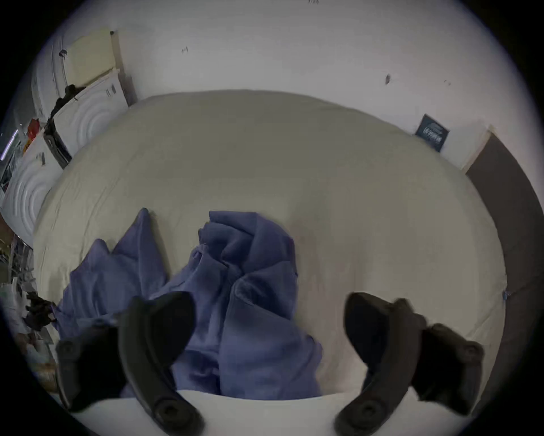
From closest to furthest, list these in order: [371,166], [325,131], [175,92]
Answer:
[371,166] < [325,131] < [175,92]

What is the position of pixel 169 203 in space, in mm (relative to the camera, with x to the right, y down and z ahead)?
(-145, -21, 199)

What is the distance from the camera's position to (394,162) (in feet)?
0.938

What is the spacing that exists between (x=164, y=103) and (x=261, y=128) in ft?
2.099

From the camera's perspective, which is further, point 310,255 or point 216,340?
point 310,255

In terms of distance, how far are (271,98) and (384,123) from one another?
0.436 m

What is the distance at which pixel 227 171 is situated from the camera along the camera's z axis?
0.235 metres

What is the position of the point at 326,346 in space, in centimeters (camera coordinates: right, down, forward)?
(5.2, 12.2, 11.7)

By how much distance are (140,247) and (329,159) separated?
31.6 centimetres

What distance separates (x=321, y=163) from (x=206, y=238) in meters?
0.213

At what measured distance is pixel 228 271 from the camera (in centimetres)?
17.8

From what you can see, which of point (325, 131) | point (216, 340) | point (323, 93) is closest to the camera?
point (216, 340)

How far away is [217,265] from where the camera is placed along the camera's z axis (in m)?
0.175

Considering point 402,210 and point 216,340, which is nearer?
point 216,340

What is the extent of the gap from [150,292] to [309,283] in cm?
17.2

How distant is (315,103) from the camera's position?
18.42 inches

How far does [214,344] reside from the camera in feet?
0.336

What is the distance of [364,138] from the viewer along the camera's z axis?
33.4cm

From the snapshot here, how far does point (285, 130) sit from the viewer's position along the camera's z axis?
0.318m

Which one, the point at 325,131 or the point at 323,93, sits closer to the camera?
the point at 325,131

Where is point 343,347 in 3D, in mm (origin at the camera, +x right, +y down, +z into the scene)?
(70, 127, 115)

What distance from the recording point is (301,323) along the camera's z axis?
0.131m

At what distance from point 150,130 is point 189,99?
0.962 ft
